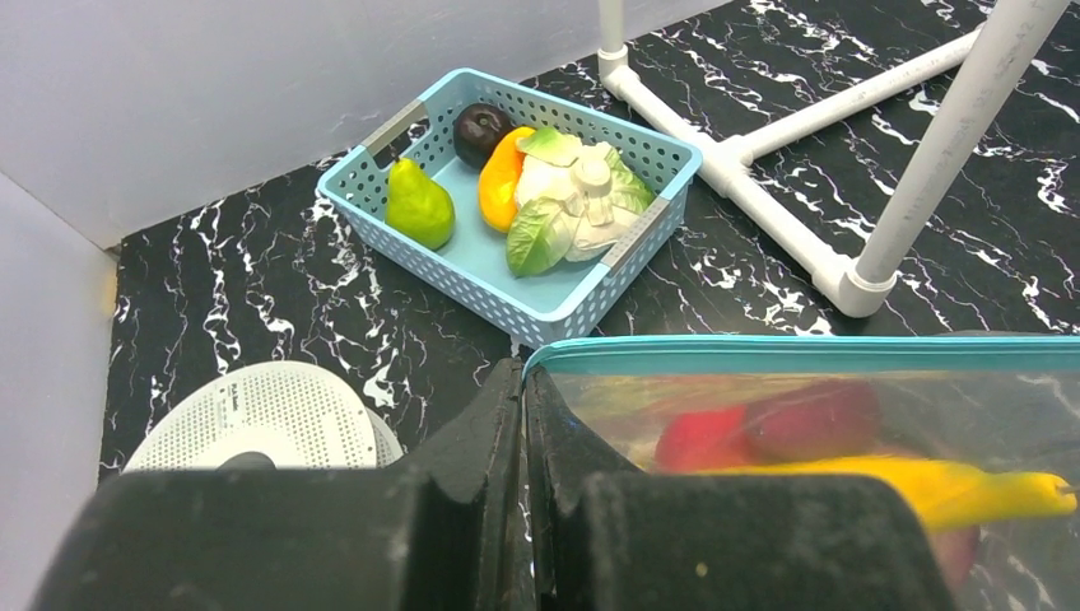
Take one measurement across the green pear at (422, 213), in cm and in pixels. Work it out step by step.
Real span ≈ 7.7 cm
Edges: (387, 181), (449, 237)
Span in pixels = √((449 - 387)² + (237 - 181)²) = 84 px
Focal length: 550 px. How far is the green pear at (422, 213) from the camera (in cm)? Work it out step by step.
Distance from the camera = focal length × real span / span in pixels = 550 × 7.7 / 84 = 50.4 cm
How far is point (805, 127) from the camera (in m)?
0.534
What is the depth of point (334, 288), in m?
0.552
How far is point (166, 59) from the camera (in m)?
0.540
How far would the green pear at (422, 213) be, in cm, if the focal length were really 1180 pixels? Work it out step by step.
Distance from the camera = focal length × real span / span in pixels = 1180 × 7.7 / 84 = 108.2 cm
